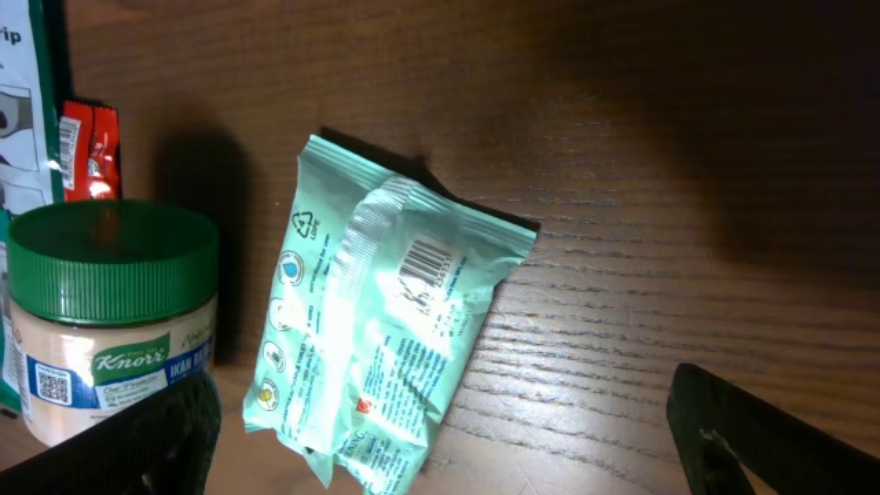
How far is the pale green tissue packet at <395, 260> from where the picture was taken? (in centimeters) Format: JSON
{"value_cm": 14.1}
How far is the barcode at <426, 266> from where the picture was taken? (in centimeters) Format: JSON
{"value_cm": 13.9}
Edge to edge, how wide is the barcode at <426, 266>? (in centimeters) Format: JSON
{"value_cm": 1.4}
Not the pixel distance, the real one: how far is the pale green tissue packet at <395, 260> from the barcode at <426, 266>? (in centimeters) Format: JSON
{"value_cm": 1.0}
